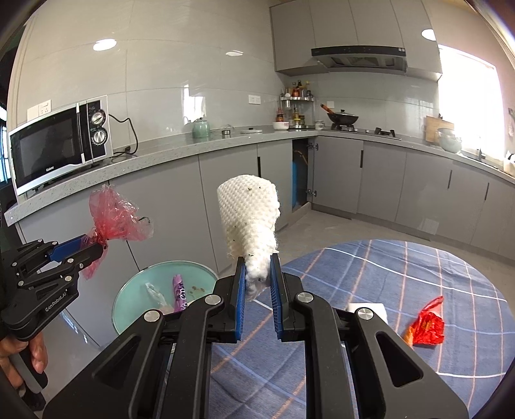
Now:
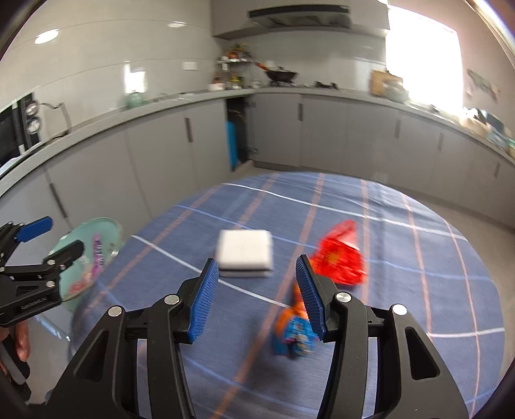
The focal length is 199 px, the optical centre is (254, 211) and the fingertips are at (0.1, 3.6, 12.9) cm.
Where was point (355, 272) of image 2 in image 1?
[437, 335]
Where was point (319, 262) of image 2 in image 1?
[417, 329]
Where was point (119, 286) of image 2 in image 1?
[245, 352]
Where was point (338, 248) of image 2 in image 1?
[430, 317]
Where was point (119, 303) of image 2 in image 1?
[250, 368]
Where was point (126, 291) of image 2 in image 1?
[254, 358]
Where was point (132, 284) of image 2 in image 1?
[260, 350]
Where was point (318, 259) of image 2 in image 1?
[418, 327]
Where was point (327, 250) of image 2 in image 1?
[423, 319]
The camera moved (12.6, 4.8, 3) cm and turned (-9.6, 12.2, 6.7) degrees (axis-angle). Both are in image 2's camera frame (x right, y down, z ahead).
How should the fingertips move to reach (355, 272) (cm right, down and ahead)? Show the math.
In image 1: (437, 335)
Lens distortion: too large to triangulate
Estimated depth ≈ 18.7 cm
Right of the camera ≈ 10.8 cm
Down from the camera ≈ 6.5 cm
From the fingertips = (right, down, depth) - fingertips = (10.8, 6.5, 18.7) - (0.1, 3.6, 12.9) = (10.7, 2.9, 5.8) cm
Between the fingers? no
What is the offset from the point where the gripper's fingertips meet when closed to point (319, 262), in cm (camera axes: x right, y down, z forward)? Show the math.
In image 1: (417, 329)
Lens distortion: too large to triangulate
Estimated depth ≈ 19.8 cm
Right of the camera ≈ 6.8 cm
Down from the camera ≈ 5.4 cm
From the fingertips = (right, down, depth) - fingertips = (6.8, 5.4, 19.8) - (0.1, 3.6, 12.9) = (6.7, 1.8, 6.9) cm
Between the fingers? no
